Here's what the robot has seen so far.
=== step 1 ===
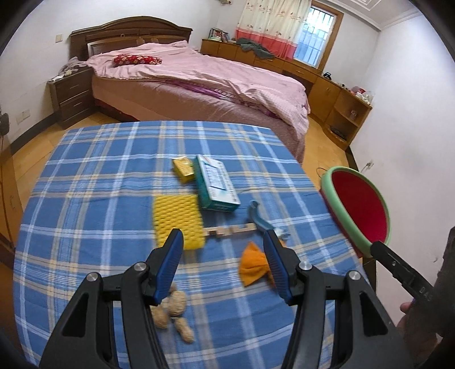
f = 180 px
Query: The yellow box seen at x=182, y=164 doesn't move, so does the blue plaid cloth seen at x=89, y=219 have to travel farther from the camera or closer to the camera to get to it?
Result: farther
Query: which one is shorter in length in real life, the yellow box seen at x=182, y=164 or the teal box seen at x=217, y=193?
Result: yellow box
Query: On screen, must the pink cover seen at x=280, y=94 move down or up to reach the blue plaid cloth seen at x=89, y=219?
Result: down
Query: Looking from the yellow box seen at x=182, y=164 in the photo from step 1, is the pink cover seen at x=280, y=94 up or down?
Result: up
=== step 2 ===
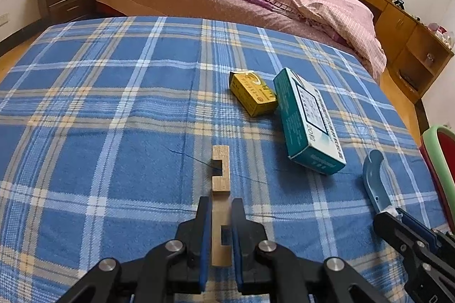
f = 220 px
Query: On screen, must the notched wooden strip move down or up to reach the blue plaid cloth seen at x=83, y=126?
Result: up
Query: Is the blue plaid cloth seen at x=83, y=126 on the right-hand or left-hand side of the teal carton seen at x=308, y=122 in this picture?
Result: left
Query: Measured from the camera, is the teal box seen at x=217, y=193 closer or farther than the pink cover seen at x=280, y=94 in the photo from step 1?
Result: closer
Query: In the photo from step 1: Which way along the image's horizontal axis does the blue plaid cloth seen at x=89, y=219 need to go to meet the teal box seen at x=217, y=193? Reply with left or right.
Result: right
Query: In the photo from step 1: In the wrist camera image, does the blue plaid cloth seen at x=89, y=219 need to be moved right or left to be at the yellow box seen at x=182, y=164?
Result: right
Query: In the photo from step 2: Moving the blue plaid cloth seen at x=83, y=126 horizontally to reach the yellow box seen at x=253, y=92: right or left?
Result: right
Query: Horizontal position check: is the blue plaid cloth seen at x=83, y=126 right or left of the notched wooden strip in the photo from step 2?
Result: left
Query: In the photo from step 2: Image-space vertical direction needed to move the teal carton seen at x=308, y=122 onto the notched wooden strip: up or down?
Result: down
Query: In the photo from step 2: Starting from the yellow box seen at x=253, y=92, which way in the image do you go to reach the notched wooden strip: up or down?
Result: down
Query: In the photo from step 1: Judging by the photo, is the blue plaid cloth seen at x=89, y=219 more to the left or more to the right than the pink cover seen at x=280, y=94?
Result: left
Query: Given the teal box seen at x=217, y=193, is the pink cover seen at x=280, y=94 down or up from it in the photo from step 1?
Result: up
